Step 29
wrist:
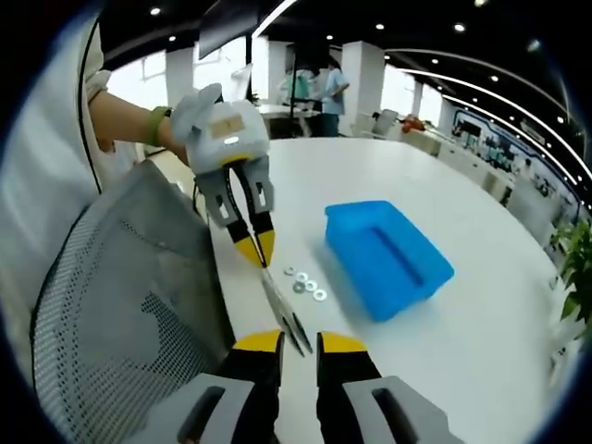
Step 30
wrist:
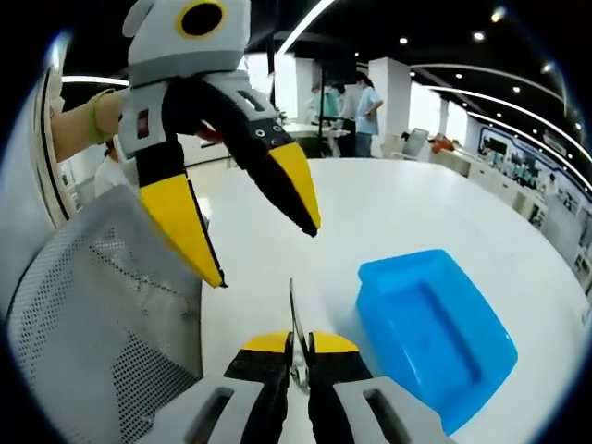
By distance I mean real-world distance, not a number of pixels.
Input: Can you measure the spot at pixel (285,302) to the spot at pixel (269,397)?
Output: 15 cm
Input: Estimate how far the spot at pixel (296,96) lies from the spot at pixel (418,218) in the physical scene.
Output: 402 cm
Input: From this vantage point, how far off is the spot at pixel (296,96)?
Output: 321 cm
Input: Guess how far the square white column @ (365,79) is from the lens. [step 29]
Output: 258 cm
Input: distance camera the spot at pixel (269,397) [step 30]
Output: 5 cm
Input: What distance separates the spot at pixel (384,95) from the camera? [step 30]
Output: 259 cm
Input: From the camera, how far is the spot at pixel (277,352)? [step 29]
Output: 8 cm
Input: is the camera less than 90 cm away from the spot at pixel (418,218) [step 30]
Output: Yes
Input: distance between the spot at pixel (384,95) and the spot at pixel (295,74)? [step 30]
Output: 178 cm
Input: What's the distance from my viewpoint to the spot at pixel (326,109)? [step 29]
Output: 180 cm
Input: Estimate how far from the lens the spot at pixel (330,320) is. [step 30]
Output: 18 cm
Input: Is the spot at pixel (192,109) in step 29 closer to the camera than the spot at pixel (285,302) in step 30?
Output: Yes
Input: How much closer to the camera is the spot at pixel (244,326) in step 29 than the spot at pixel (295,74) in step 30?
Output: 272 cm
